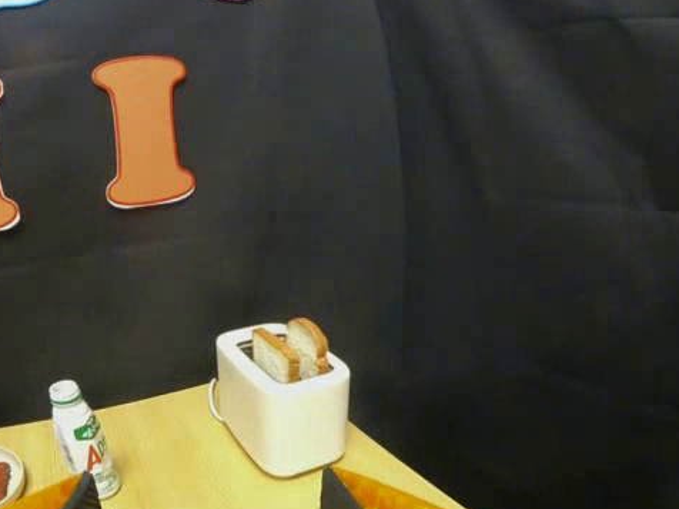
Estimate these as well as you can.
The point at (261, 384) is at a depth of 48.0 cm.
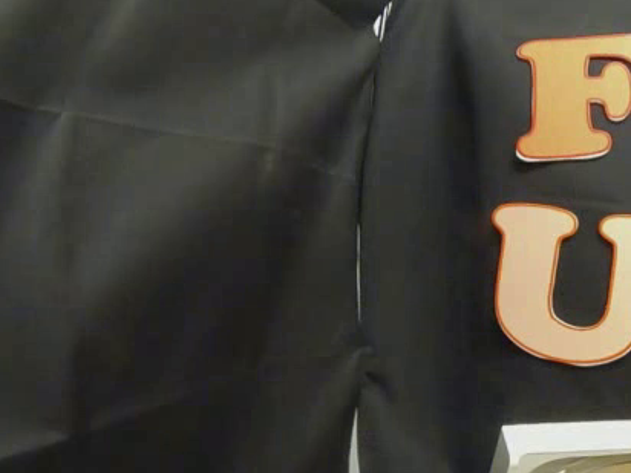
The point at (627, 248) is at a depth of 72.0 cm.
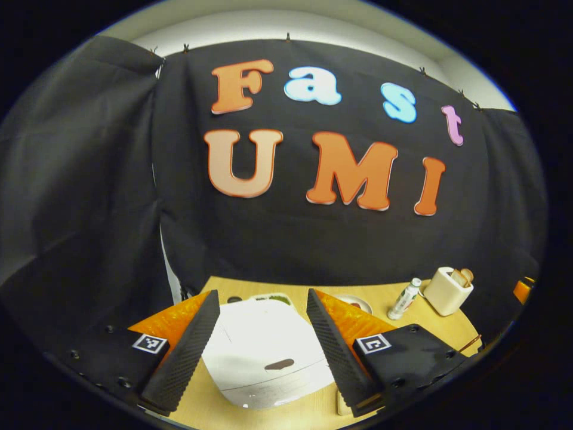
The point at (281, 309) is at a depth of 42.6 cm.
